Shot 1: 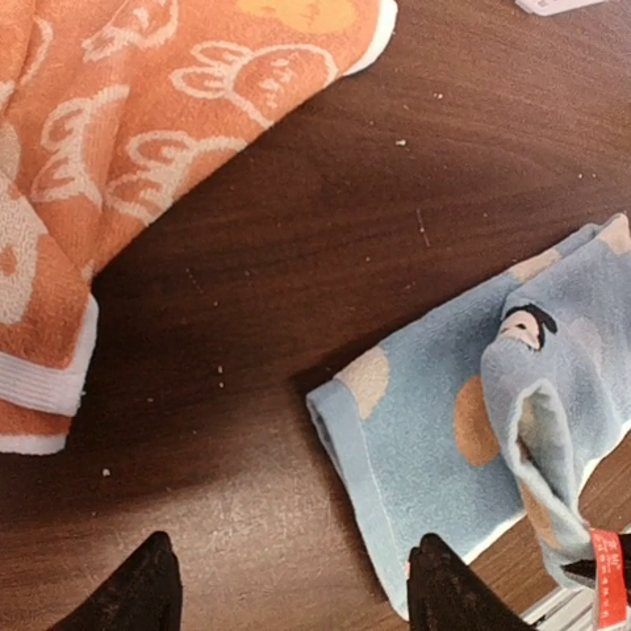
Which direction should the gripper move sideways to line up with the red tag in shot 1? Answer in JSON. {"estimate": "right"}
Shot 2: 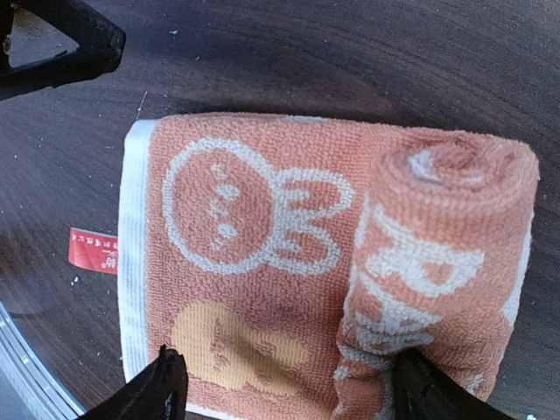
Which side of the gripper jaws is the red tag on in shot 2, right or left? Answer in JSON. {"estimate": "left"}
